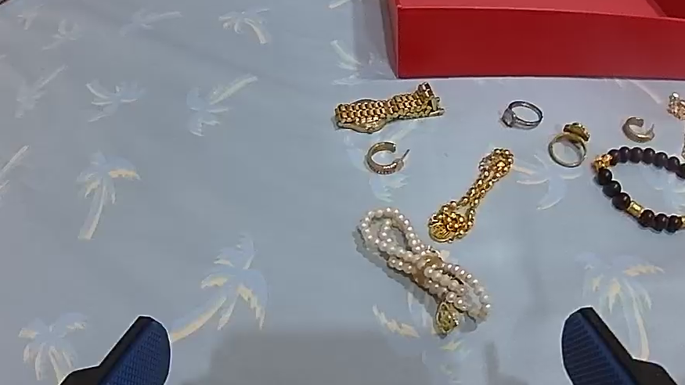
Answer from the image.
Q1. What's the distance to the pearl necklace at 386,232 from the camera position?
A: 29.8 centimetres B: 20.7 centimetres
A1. B

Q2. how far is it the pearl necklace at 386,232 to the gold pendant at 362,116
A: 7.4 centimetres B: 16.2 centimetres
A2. A

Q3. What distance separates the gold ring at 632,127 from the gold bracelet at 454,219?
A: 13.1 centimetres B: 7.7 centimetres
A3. A

